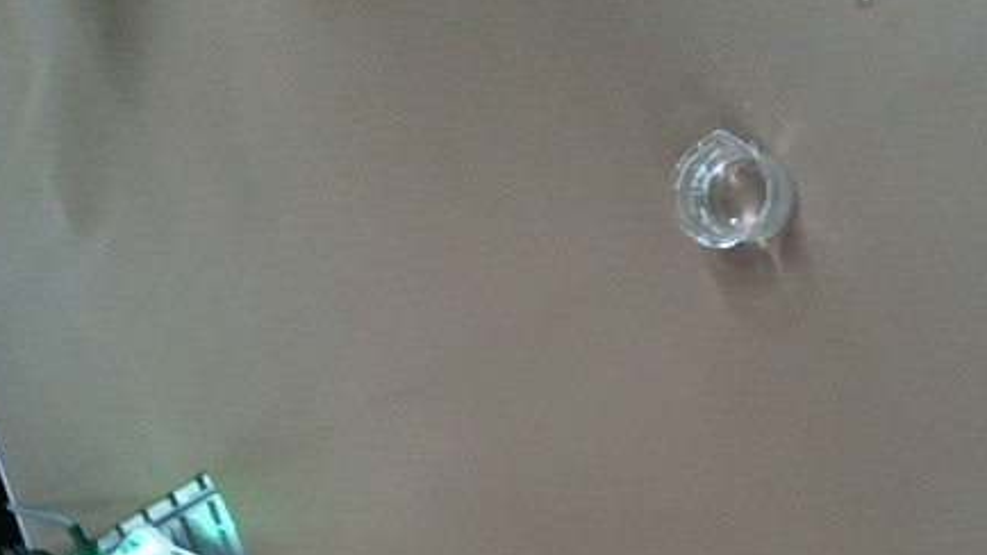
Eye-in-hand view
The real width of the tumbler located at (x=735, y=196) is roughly 7 centimeters.
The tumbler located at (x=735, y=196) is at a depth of 46 centimeters.
